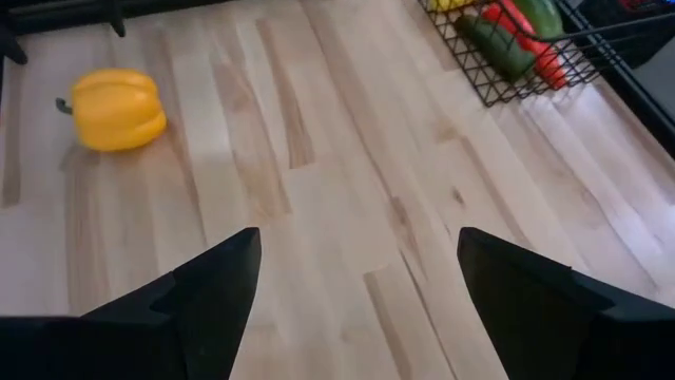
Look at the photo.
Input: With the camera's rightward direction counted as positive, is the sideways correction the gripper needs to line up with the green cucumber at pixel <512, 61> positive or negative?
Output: positive
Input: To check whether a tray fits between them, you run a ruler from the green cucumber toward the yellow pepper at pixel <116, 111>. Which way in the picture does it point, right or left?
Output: left
